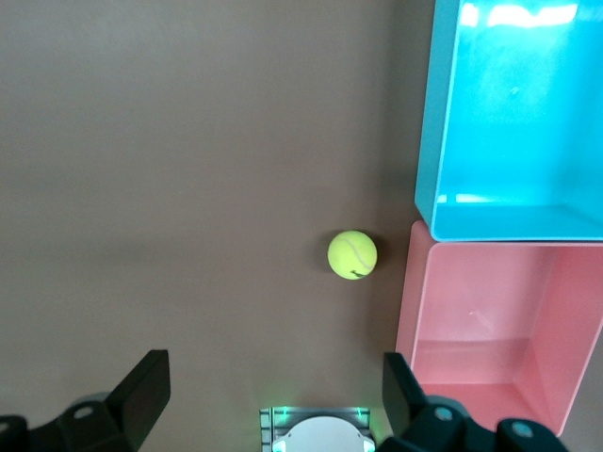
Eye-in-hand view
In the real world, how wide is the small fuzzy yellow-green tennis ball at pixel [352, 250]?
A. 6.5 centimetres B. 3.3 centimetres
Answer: A
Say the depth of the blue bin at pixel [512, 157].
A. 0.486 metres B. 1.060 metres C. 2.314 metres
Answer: A
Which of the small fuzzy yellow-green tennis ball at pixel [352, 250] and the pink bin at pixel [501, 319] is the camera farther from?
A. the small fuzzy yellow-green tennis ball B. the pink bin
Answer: B
